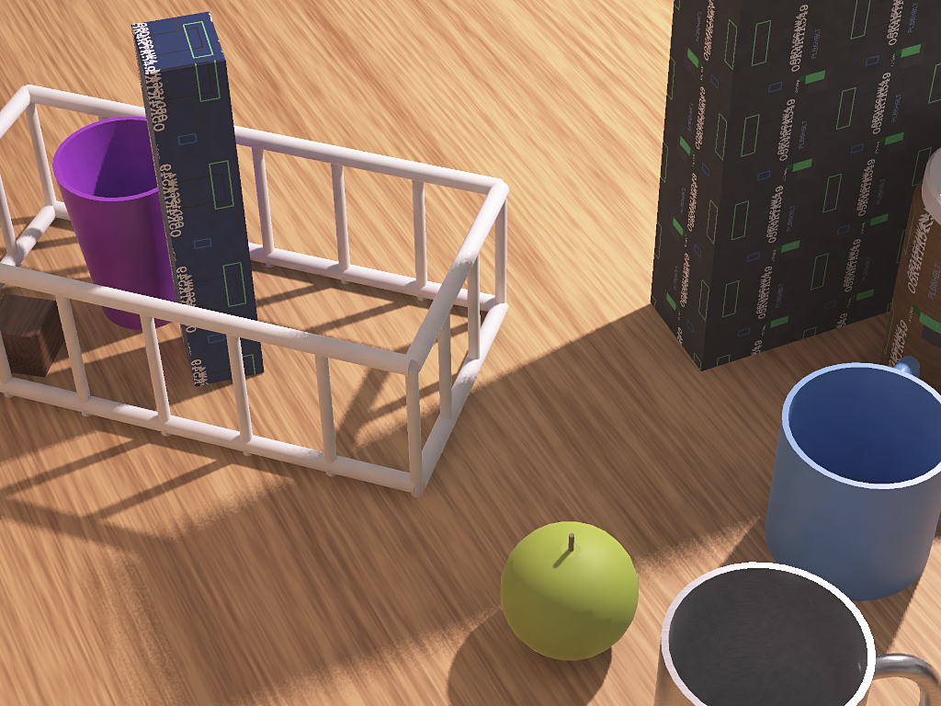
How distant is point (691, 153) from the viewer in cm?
94.3

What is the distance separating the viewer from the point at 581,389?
3.291ft

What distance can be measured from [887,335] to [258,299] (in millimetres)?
350

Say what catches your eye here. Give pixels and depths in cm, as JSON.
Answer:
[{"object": "mug", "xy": [864, 446], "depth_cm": 93.5}, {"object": "cube", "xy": [30, 333], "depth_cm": 99.5}]

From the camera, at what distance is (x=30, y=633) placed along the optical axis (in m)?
0.889

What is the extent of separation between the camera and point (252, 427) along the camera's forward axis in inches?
38.80

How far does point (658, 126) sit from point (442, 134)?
0.136 meters

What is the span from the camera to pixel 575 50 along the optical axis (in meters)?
1.230

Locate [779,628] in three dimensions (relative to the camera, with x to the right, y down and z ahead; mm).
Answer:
(133, 119, 800)

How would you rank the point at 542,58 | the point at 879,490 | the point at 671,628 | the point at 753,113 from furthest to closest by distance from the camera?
the point at 542,58 > the point at 753,113 > the point at 879,490 > the point at 671,628

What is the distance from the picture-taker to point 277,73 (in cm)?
121.4

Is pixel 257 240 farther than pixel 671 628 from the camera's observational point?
Yes

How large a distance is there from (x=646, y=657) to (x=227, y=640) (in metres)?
0.199

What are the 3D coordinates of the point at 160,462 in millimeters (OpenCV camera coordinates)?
(-162, 57, 968)

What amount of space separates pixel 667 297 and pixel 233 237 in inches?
9.65

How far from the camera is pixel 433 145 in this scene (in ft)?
3.798

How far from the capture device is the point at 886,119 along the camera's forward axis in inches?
36.90

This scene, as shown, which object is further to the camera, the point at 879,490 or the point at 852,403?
the point at 852,403
